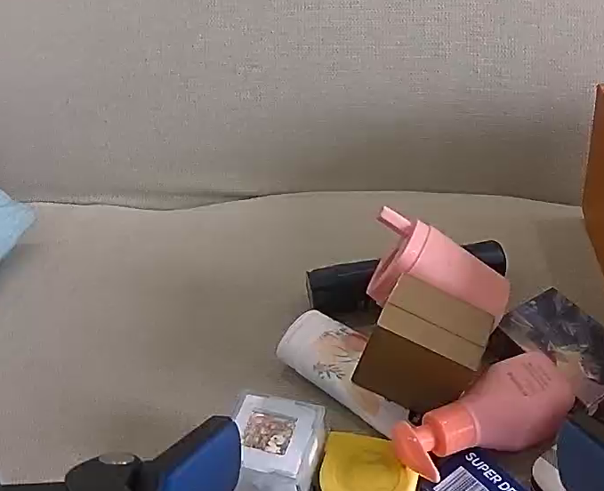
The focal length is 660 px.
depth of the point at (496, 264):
16.2 in
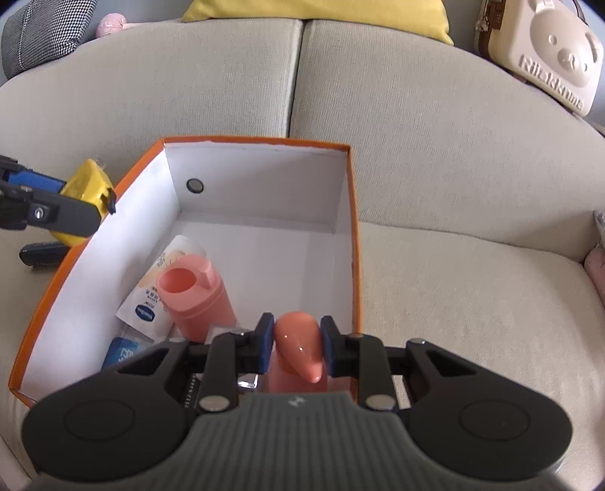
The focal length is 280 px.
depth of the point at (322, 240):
12.9 in
